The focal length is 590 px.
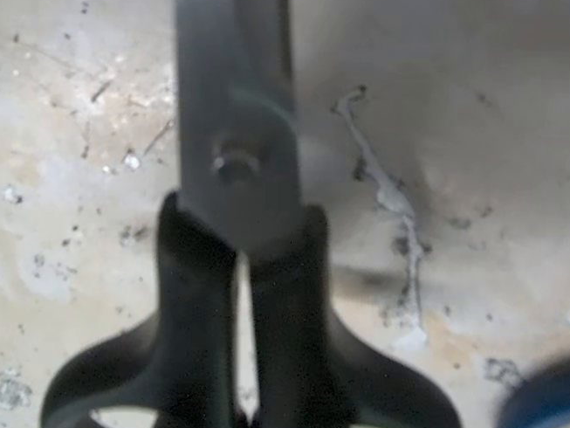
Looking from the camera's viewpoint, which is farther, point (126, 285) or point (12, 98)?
point (126, 285)

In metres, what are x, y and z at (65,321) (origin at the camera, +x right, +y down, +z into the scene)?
(-0.049, 0.022, 0.133)

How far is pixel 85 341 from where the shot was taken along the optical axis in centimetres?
13.7

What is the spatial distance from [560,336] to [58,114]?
10.1 cm

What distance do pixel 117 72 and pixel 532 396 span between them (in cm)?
10.0

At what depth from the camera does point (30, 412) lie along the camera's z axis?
0.15 meters

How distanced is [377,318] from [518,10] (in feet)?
0.20

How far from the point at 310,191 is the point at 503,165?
3.2 cm

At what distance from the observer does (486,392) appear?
0.14 meters

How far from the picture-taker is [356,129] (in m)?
0.10

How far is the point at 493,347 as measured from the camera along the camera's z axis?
5.00 inches

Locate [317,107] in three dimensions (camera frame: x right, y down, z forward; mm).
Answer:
(5, -17, 98)

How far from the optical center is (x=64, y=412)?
0.10 metres

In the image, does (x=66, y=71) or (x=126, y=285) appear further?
(x=126, y=285)

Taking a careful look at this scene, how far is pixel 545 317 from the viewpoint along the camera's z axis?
122 millimetres

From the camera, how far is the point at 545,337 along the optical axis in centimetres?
12.5

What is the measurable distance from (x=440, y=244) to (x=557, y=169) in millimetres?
23

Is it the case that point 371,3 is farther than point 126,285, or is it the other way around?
point 126,285

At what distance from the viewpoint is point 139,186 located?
110 millimetres

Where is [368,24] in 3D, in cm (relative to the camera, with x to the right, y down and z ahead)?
(1.3, -2.8, 8.9)

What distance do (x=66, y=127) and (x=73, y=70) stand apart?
0.01 m
